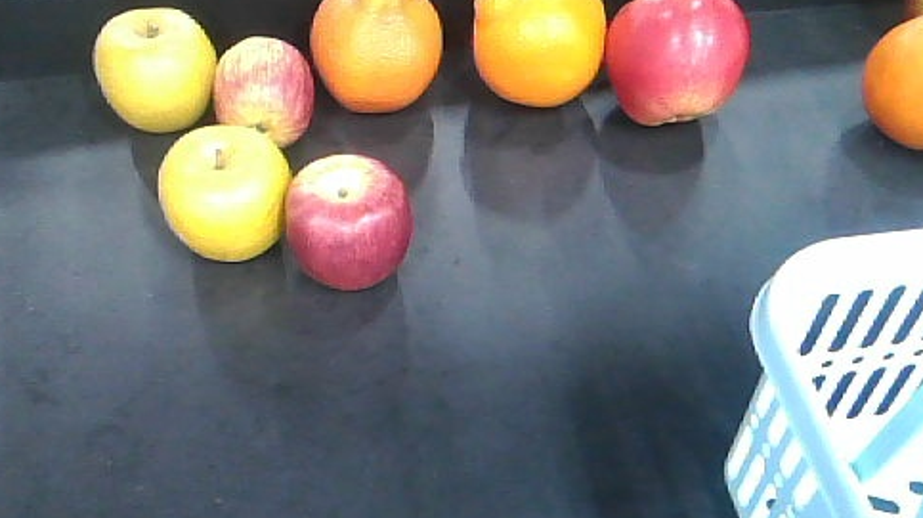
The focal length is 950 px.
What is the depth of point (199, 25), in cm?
64.9
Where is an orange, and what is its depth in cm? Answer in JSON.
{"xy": [377, 29], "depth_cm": 62.8}
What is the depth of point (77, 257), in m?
0.607
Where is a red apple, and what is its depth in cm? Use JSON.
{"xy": [677, 44], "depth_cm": 61.3}
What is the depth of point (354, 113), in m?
0.687
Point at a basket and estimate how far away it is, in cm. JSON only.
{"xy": [885, 461], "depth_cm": 33.5}
